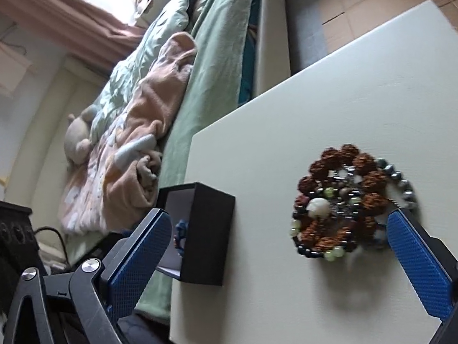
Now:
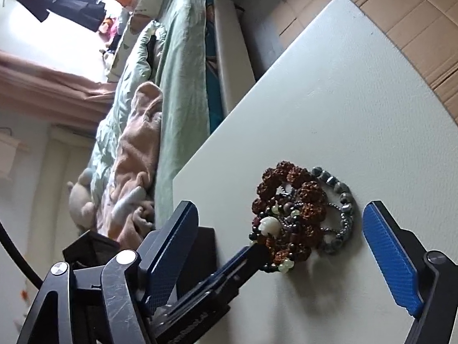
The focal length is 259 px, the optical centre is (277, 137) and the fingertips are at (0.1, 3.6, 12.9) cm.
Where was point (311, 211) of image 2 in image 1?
[376, 201]
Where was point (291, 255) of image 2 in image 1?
[344, 243]
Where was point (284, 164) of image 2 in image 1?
[352, 147]
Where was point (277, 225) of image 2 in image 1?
[328, 209]
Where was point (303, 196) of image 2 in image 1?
[369, 184]
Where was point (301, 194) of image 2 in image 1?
[367, 181]
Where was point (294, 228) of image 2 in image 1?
[354, 215]
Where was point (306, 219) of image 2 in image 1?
[368, 209]
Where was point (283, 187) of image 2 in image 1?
[337, 172]
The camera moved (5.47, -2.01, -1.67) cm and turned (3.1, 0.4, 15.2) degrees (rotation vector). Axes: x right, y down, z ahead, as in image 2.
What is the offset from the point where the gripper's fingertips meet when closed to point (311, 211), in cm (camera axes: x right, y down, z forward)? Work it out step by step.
Same point in image 1: (376, 201)
Lens distortion: too large to triangulate
Depth ≈ 18.5 cm
Right of the camera ≈ 2.5 cm
Down from the camera ≈ 5.5 cm
From the fingertips = (right, down, depth) - fingertips = (2.5, 5.5, 18.5) - (0.1, 3.6, 12.9) = (2.4, 1.9, 5.6) cm
Between the fingers? no
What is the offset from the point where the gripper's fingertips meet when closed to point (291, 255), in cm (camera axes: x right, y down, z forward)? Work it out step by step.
Same point in image 1: (344, 243)
Lens distortion: too large to triangulate
Depth ≈ 17.9 cm
Right of the camera ≈ 1.0 cm
Down from the camera ≈ 8.9 cm
From the fingertips = (right, down, depth) - fingertips = (1.0, 8.9, 17.9) - (0.1, 3.6, 12.9) = (0.9, 5.3, 5.0) cm
Between the fingers? no
